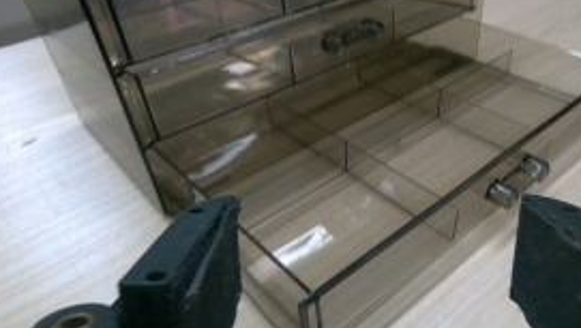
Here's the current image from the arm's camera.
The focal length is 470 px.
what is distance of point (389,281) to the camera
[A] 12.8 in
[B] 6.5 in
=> B
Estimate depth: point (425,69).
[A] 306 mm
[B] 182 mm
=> A
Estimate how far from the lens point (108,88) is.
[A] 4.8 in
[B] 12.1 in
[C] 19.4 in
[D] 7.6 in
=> D
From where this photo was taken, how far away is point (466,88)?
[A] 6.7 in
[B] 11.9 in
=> B
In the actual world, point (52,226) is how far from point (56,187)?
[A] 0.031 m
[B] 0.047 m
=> A
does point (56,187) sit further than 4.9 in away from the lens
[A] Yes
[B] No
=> A
